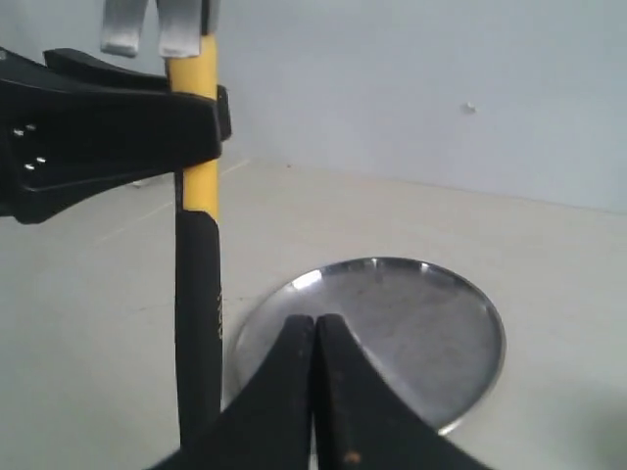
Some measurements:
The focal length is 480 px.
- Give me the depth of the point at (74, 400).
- about 50.3 centimeters
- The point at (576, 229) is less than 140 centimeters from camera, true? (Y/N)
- Y
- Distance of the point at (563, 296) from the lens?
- about 49.5 centimeters
